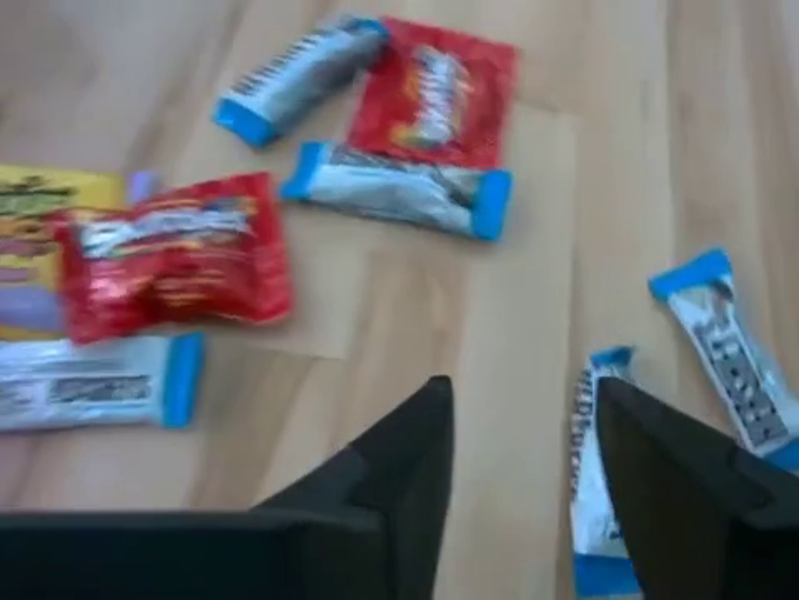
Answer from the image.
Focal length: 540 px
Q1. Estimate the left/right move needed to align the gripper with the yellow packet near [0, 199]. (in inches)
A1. 7.5 inches to the left

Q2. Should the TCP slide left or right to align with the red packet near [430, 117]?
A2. left

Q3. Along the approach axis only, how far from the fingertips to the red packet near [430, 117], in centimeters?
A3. 16.4 centimeters

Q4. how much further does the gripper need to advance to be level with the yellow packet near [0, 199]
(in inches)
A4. 4.2 inches

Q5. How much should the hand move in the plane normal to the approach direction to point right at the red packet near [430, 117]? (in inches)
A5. 1.3 inches to the left and 2.0 inches up

